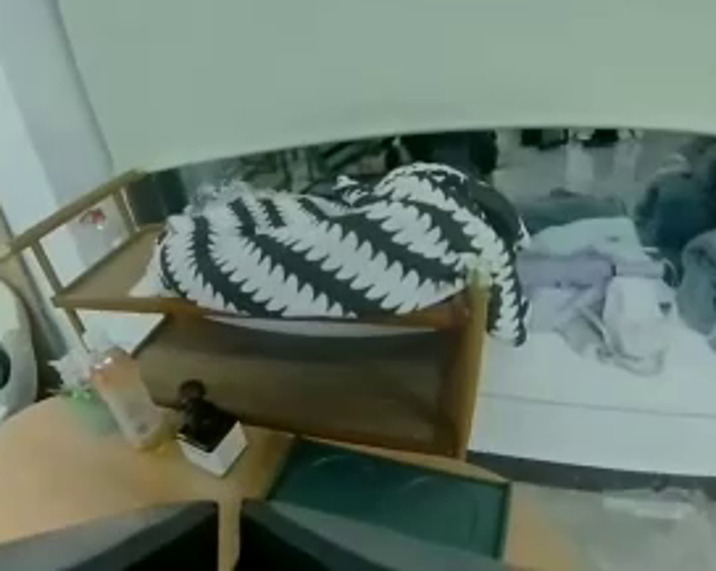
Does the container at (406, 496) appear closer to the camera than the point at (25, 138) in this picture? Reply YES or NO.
YES.
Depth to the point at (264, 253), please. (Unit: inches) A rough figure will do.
Approximately 16 inches.
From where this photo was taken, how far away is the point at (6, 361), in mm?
Approximately 167 millimeters.
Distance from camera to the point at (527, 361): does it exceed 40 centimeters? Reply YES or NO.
YES.
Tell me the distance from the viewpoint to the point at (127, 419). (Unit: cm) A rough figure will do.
Approximately 49 centimeters.
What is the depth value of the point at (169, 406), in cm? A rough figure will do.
Approximately 64 centimeters.
